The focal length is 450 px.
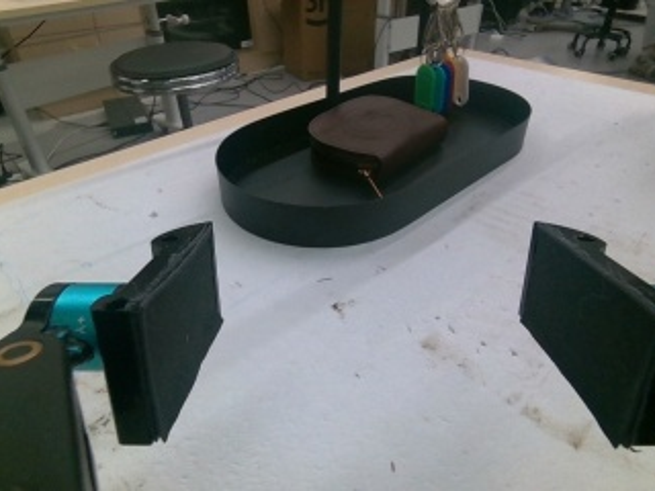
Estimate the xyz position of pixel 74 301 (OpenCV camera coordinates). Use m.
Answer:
(-0.043, 0.010, 0.076)

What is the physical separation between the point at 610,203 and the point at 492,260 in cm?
12.1

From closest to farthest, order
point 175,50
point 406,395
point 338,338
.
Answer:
point 406,395, point 338,338, point 175,50

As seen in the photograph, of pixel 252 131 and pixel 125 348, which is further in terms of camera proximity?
pixel 252 131

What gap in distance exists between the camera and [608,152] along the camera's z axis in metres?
0.377

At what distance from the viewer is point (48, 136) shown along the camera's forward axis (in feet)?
6.540

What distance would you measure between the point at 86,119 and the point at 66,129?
0.131 meters

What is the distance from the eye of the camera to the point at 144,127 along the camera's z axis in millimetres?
2012

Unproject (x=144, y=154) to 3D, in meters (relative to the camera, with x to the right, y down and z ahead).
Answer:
(-0.160, -0.080, 0.389)

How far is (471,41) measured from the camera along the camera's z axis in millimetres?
2653

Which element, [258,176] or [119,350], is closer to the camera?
[119,350]

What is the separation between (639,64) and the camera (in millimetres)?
2605

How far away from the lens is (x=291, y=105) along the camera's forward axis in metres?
0.532

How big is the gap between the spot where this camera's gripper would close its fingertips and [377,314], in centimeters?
12.0

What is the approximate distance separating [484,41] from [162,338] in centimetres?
359.7

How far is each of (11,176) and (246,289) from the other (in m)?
1.846

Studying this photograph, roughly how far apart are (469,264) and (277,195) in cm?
14.6

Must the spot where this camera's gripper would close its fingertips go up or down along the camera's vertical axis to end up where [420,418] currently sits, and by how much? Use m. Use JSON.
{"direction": "down", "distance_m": 0.063}

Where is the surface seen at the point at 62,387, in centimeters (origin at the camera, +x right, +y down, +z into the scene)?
(-3.3, 1.8, 5.5)

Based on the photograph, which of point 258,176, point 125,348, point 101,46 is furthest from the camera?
point 101,46

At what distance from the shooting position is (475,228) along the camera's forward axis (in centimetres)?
28.9

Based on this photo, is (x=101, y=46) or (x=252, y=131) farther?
(x=101, y=46)

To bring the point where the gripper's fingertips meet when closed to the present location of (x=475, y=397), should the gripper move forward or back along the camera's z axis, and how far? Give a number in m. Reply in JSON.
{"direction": "forward", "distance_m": 0.074}

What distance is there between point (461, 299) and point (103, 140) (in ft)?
6.858

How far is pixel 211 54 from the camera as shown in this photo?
44.18 inches

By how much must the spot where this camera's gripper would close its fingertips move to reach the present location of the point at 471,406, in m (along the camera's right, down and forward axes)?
(0.050, 0.060, 0.072)

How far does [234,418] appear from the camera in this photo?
18.2 centimetres
